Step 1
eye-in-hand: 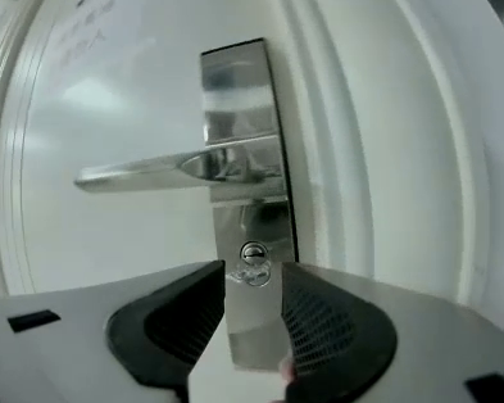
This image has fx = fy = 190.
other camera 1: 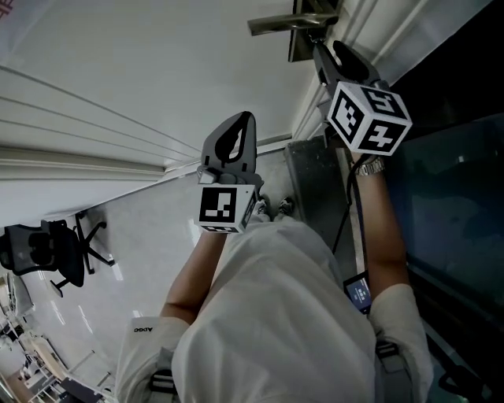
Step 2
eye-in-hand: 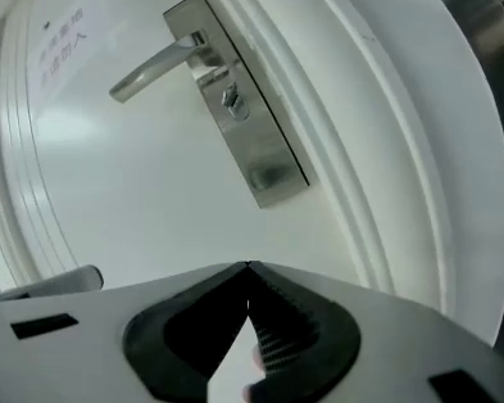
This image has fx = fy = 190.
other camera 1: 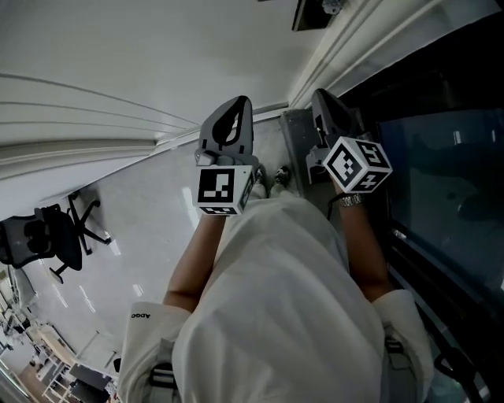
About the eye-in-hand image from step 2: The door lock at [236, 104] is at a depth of 0.21 m.
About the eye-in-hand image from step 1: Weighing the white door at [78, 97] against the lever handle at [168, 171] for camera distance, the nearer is the lever handle.
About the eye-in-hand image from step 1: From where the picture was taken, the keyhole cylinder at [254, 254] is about 0.16 m away.
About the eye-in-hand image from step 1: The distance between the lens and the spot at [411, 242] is 0.10 m.
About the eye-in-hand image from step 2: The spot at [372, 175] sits 0.18 m from the camera.
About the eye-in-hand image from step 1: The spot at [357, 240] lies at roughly 0.12 m from the camera.
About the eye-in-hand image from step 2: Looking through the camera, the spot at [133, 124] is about 0.25 m away.
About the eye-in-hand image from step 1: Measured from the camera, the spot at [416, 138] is 0.10 m away.
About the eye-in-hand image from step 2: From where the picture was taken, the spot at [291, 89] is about 0.18 m away.
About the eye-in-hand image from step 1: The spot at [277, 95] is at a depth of 0.15 m.
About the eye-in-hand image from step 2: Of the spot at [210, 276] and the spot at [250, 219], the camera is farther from the spot at [250, 219].
